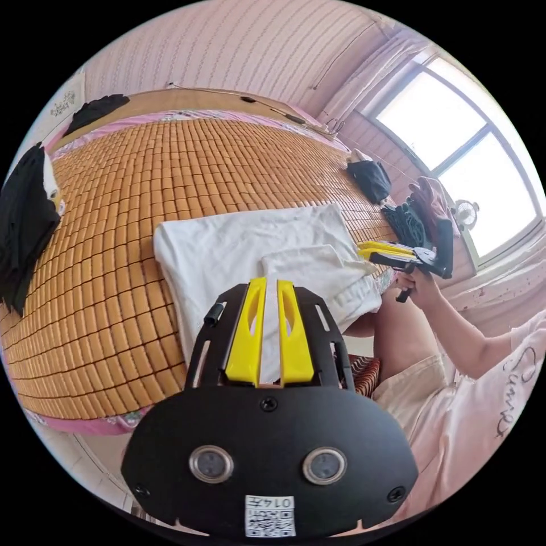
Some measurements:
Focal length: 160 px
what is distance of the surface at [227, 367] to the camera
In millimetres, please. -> Roughly 62 millimetres from the viewpoint.
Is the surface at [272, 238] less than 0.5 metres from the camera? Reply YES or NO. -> YES
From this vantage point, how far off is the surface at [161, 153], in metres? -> The camera is 0.293 metres from the surface at [161, 153].
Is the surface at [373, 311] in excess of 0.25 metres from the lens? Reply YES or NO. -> YES
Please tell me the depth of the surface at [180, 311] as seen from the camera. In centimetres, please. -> Somewhere near 20.3 centimetres.
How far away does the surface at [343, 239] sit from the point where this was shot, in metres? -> That's 0.427 metres.
